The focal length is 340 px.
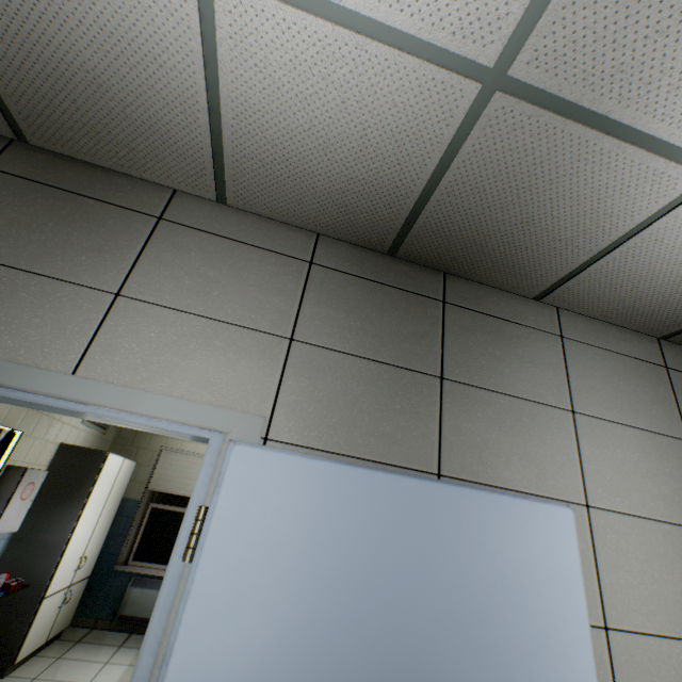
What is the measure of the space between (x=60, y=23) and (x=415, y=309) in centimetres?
189

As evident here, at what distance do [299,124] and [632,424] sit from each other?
242 centimetres

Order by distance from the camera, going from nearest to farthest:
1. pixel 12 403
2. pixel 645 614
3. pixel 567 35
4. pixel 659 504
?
1. pixel 567 35
2. pixel 12 403
3. pixel 645 614
4. pixel 659 504

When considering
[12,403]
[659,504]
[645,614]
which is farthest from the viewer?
[659,504]

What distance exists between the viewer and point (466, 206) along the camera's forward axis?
1.66 m

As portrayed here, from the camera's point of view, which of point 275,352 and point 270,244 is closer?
point 275,352

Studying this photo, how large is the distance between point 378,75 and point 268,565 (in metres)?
1.78

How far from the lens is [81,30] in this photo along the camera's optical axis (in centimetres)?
126

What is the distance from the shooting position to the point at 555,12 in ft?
3.35

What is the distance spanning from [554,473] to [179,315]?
2.01 meters

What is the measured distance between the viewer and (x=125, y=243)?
1.68 m

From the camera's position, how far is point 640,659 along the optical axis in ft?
4.83

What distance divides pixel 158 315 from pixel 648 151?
2142 millimetres

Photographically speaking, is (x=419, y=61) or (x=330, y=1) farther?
(x=419, y=61)

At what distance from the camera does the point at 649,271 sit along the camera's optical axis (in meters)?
1.84

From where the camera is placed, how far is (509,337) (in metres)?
2.04

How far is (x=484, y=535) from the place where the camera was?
1.33m

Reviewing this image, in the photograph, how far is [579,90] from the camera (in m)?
1.18

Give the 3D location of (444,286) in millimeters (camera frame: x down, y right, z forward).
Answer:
(-335, 635, 2084)

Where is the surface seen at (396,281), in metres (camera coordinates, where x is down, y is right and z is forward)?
(-0.35, 0.33, 2.00)

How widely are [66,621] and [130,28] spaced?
6099 mm

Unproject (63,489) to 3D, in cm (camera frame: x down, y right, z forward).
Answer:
(172, -321, 395)

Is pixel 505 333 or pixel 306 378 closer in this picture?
pixel 306 378
